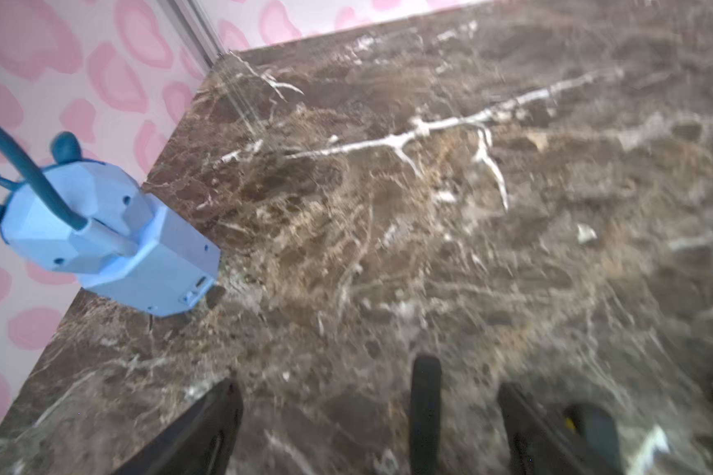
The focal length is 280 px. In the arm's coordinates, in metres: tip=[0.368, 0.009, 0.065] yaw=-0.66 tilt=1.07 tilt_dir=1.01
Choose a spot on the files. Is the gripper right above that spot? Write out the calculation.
Files: pixel (425, 403)
Going straight down, the gripper lands at: (385, 409)
Gap right in the picture ≈ 0.020 m
Gap up in the picture ≈ 0.002 m
Picture right, in the arm's axes = (cos(yaw), sin(yaw)) = (cos(-0.66), sin(-0.66)) = (0.790, -0.613)
Picture up, in the arm's axes = (-sin(yaw), cos(yaw)) = (0.613, 0.790)
Move = gap right × picture right + gap up × picture up = 0.020 × (0.790, -0.613) + 0.002 × (0.613, 0.790) = (0.017, -0.011) m
Goal = tip + move = (0.368, 0.009) + (0.017, -0.011) = (0.385, -0.002) m
Distance to move = √(0.017² + (-0.011)²) = 0.02025 m
Lined up (within 0.02 m)? 0.02025 ≥ 0.02, so no
